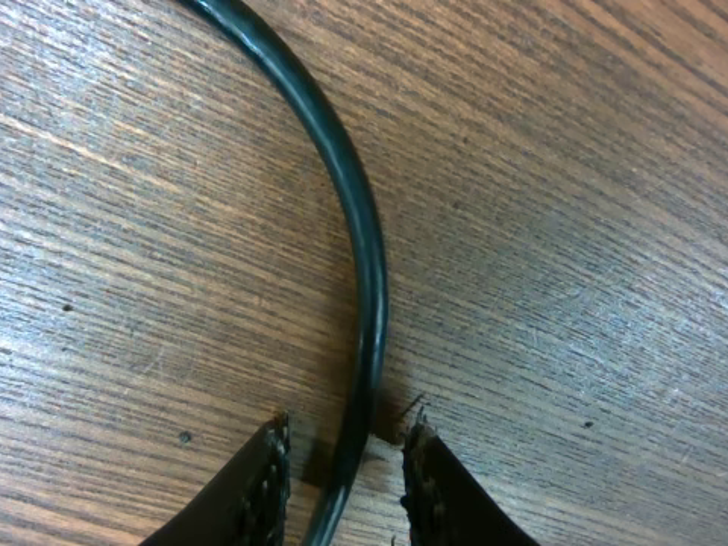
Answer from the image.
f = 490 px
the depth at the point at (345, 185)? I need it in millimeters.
The depth is 82 millimeters.
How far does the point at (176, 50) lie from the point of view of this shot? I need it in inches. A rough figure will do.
Around 3 inches.
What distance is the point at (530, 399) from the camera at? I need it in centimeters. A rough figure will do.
About 10 centimeters.
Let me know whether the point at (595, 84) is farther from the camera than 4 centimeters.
Yes.
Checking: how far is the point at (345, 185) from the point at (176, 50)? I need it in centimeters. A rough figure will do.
3 centimeters or so.
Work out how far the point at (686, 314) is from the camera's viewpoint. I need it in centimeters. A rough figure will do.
That's 10 centimeters.
